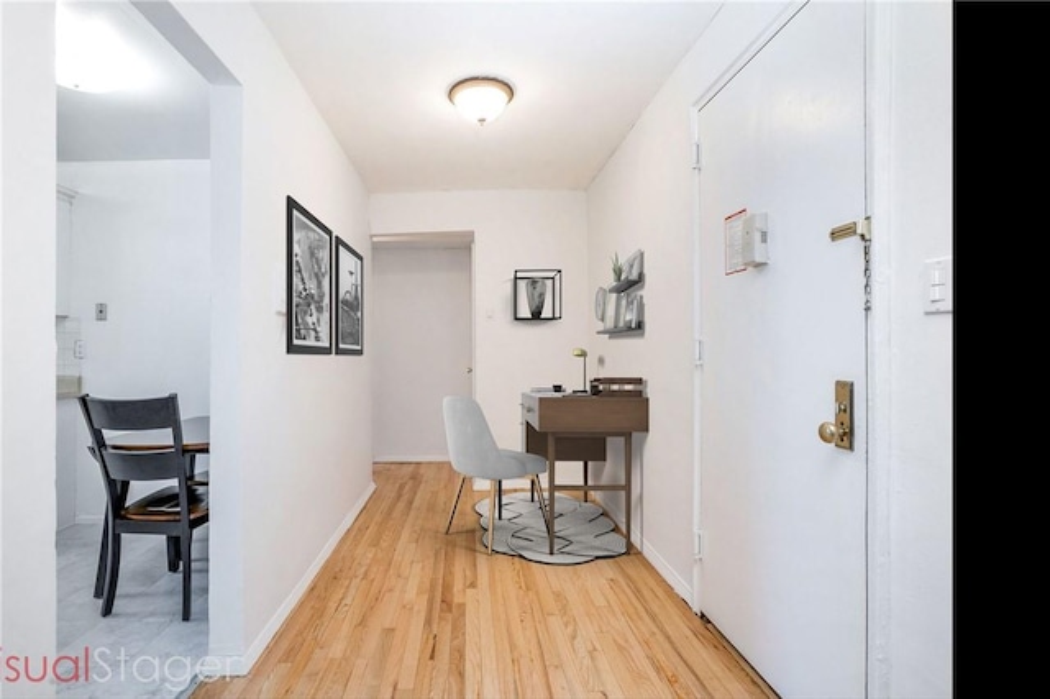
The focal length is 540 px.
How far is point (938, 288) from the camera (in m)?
1.112
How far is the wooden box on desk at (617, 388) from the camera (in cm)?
309.2
